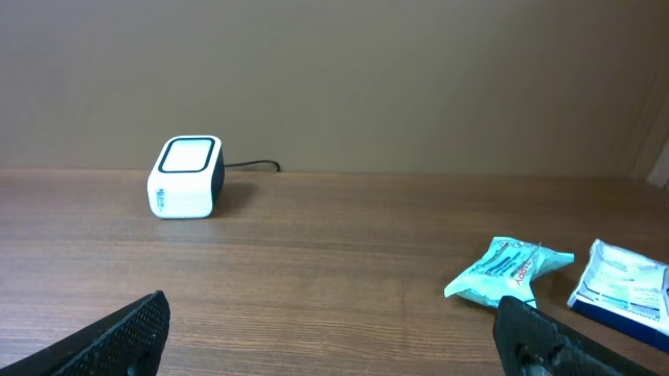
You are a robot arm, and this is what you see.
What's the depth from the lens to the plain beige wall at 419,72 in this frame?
55.0 cm
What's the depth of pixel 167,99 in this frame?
58.9 cm
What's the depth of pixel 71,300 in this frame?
34.8 cm
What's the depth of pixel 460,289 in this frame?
33.6 cm
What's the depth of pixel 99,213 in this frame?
50.5 cm
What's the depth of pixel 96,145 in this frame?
63.5 cm
